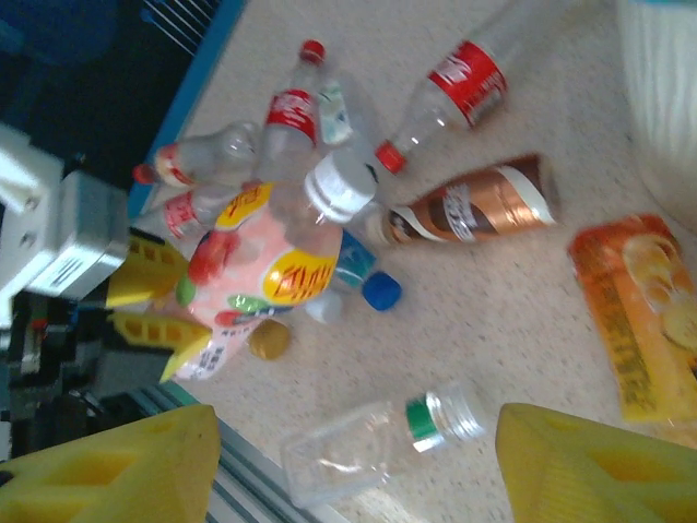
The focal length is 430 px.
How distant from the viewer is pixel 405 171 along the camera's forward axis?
44.0 centimetres

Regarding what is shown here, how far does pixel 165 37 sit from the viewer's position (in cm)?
72.5

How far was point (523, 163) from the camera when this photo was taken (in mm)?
313

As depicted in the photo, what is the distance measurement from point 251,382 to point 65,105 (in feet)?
1.706

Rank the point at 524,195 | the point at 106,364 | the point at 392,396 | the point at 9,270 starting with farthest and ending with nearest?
the point at 392,396 > the point at 524,195 > the point at 106,364 > the point at 9,270

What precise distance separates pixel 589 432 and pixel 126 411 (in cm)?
57.5

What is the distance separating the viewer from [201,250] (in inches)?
9.24

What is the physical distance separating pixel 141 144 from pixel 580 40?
673 millimetres

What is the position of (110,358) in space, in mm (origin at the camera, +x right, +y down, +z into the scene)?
(-119, 49, 212)

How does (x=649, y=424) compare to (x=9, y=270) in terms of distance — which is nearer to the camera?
(x=9, y=270)

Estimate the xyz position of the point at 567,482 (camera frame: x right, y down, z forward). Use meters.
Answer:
(0.033, 0.034, 0.064)

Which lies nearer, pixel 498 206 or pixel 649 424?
pixel 649 424

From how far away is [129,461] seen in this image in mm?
68

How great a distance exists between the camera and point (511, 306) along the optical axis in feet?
1.129

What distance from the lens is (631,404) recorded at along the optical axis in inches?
9.57

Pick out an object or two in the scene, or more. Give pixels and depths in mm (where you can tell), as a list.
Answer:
- clear bottle (370, 442)
- orange bottle (638, 311): 247 mm
- pink bottle (261, 251): 211 mm
- brown bottle (469, 207): 329 mm
- bin wall (665, 98): 192 mm

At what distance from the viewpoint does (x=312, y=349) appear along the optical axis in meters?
0.432

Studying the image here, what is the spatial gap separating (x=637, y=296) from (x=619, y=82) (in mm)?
208
